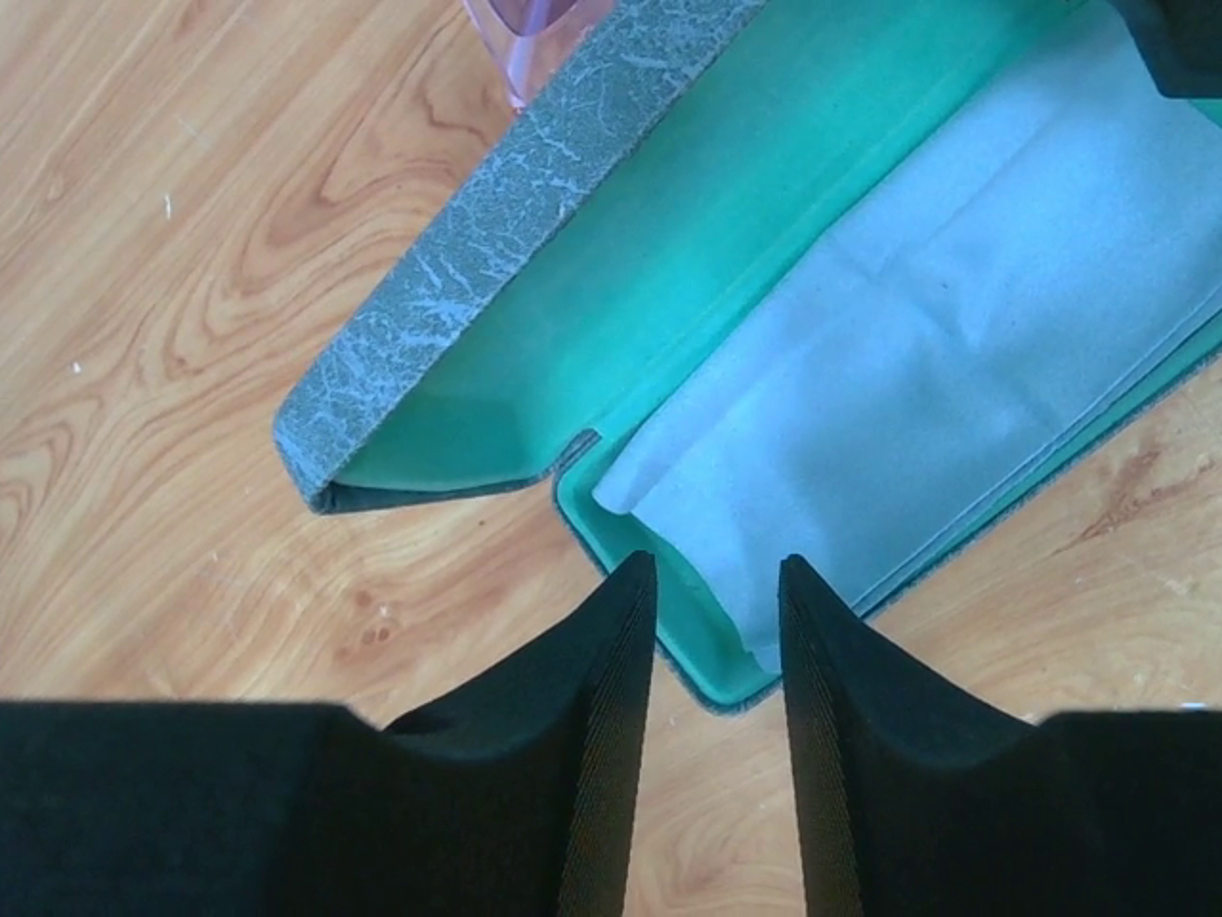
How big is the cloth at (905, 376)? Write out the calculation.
True size ≈ 13.3 cm
Endpoints: (695, 568), (1196, 112)
Apparent size = √((1196 − 695)² + (568 − 112)²) = 677 px
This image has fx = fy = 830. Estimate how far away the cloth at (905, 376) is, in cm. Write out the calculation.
Distance from the camera = focal length × true size ÷ apparent size = 830 × 13.3 ÷ 677 = 16.3 cm
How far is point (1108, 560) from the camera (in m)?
0.164
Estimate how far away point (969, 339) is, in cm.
16.3
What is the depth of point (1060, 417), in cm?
15.7
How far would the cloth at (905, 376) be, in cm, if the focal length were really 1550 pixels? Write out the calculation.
Distance from the camera = focal length × true size ÷ apparent size = 1550 × 13.3 ÷ 677 = 30.5 cm
